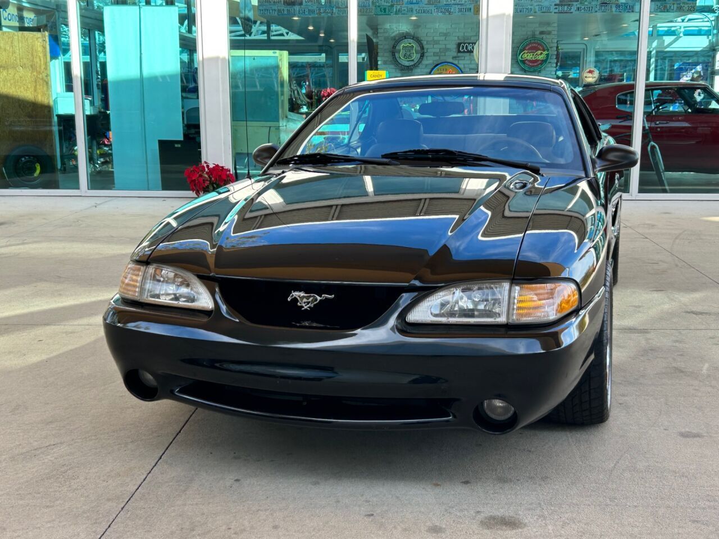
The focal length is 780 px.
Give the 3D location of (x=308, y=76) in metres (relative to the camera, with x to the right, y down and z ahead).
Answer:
(-0.69, -2.61, 10.53)

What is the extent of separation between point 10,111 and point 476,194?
9.91 metres

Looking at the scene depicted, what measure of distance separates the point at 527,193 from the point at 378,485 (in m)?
1.24

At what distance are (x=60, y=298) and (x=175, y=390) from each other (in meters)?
2.93

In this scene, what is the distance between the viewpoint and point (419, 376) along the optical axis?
237 centimetres

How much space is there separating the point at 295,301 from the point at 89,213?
757cm

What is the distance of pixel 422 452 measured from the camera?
9.55ft

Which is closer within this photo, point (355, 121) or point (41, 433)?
point (41, 433)

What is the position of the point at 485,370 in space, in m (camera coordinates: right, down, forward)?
(0.38, 0.31, 2.36)

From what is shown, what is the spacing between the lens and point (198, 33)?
1041 centimetres

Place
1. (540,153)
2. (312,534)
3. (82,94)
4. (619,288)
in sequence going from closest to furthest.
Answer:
(312,534)
(540,153)
(619,288)
(82,94)

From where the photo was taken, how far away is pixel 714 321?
4617mm

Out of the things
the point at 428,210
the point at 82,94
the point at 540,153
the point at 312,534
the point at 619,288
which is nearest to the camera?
the point at 312,534

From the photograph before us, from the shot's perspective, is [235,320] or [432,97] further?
[432,97]

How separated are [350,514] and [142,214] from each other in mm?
7337

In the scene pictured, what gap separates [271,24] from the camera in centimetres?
1045

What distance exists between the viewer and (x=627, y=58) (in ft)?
33.1

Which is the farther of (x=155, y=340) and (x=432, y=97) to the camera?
(x=432, y=97)

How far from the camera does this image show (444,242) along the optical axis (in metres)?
2.56

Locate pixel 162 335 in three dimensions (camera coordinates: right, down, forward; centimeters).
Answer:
(-65, 22, 259)

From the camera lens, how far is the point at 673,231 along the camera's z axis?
26.1ft

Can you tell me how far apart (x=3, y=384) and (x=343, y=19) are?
791cm

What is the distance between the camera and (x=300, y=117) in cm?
1078
